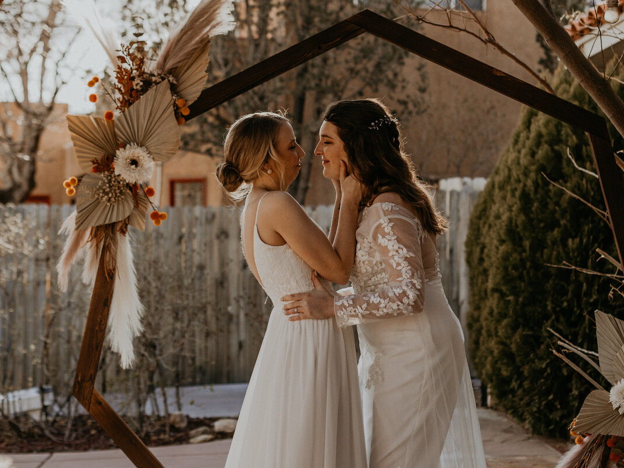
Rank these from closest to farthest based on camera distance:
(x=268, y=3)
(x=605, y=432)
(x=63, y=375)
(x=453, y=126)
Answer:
(x=605, y=432), (x=63, y=375), (x=268, y=3), (x=453, y=126)

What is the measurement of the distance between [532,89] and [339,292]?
1145mm

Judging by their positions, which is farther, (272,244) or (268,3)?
(268,3)

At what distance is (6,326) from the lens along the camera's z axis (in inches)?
221

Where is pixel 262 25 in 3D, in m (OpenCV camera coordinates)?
(-0.67, -2.85, 8.97)

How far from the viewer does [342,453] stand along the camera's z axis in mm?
2538

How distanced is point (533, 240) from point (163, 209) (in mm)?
3828

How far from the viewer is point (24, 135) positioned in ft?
35.5

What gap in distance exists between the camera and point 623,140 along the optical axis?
13.7 ft

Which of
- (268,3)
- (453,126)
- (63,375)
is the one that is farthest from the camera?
(453,126)

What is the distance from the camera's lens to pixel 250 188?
9.93 feet

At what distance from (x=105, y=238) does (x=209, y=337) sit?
4064 millimetres

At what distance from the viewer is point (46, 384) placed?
541cm

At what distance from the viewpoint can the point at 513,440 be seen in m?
4.63

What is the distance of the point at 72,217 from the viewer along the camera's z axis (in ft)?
9.17

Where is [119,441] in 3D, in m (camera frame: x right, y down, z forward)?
(-0.79, 0.85, 2.70)

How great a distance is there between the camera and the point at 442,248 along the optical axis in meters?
6.81

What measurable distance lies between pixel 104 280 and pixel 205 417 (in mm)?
3149

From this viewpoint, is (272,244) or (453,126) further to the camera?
(453,126)

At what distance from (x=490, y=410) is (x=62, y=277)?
4089 mm

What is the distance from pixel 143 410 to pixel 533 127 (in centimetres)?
369

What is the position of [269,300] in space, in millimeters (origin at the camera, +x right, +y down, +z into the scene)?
(-416, 655, 6476)
